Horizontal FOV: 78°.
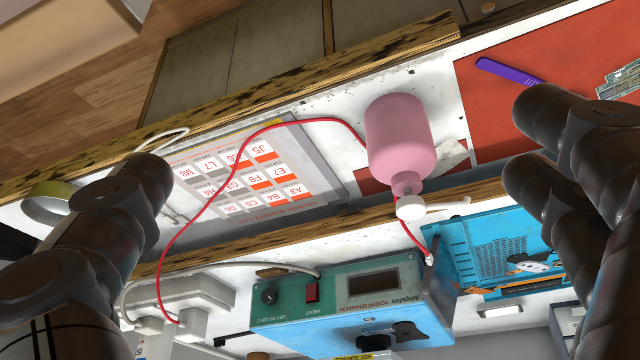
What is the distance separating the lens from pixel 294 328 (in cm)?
59.3

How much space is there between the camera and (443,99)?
1.428 feet

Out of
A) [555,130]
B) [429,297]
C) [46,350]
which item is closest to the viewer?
[46,350]

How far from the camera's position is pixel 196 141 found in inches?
19.01

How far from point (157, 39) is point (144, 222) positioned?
3.998 ft

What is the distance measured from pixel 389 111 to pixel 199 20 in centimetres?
90.7

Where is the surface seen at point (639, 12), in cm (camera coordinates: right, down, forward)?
(28.4, -14.9, 35.3)

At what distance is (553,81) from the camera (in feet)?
1.362

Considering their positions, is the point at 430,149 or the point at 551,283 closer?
the point at 430,149

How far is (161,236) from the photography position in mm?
678

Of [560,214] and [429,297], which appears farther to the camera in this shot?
[429,297]

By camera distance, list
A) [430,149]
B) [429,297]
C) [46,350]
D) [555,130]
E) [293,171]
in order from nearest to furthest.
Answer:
[46,350] → [555,130] → [430,149] → [429,297] → [293,171]

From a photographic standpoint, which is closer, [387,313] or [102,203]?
[102,203]

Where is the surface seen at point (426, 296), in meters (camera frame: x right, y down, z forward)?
(0.130, 0.143, 0.486)

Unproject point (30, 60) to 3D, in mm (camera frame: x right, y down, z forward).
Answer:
(-187, -77, 256)

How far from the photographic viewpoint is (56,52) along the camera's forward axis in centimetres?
25.2

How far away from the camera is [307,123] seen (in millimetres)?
461

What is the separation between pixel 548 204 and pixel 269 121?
1.205 ft

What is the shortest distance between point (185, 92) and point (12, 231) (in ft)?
3.968

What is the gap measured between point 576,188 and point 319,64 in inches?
13.95

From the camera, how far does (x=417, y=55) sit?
1.272ft

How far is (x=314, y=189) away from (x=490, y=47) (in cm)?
28.5

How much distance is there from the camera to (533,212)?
0.116 m
